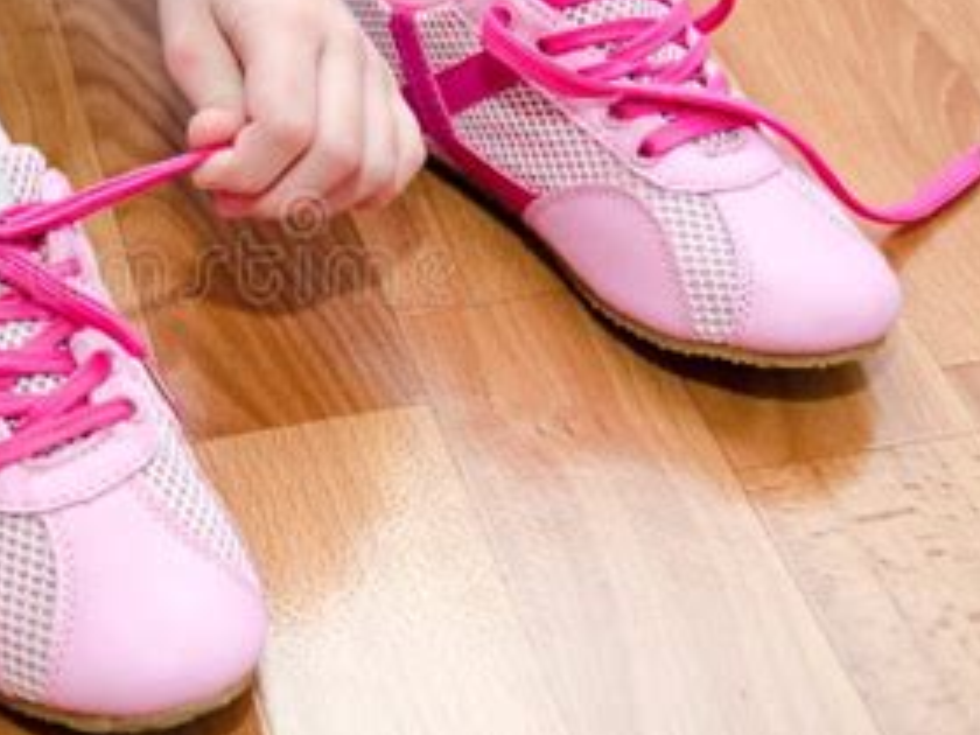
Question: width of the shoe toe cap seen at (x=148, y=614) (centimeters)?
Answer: Close to 6.2 cm.

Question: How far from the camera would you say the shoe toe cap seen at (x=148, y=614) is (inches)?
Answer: 31.1 in from the camera.

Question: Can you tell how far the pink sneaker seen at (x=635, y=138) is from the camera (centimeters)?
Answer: It's about 89.8 cm away.

